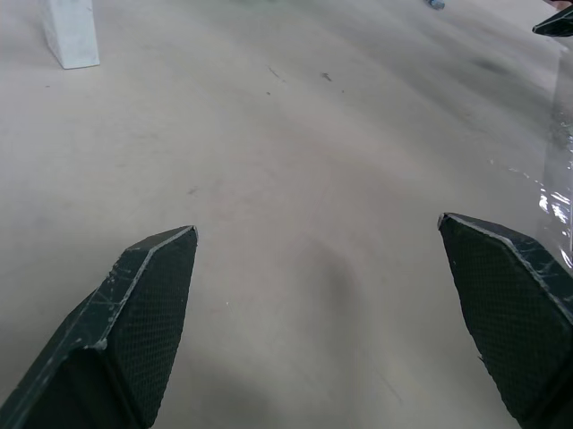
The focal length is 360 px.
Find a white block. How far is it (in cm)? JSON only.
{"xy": [72, 31], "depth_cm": 15.3}
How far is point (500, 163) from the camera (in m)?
0.22
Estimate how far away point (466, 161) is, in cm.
21.0
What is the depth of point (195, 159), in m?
0.15
